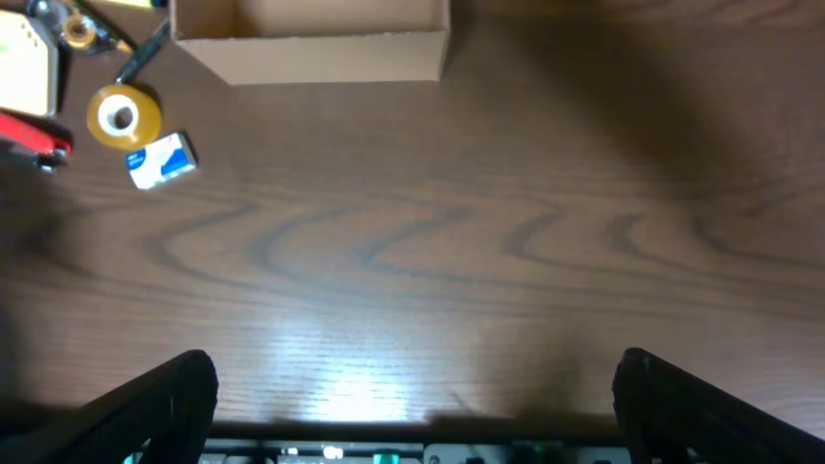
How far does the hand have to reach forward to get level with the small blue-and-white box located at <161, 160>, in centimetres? 28.6 cm.
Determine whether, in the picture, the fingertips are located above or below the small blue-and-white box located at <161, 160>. Below.
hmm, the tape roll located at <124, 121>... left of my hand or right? Left.
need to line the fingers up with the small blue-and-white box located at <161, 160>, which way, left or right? Left.
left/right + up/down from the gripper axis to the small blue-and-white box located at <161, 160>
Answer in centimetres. 22.1 cm to the left / 2.5 cm down.
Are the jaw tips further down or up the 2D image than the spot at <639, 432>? Up.
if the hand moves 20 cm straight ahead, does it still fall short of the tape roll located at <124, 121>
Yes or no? Yes.
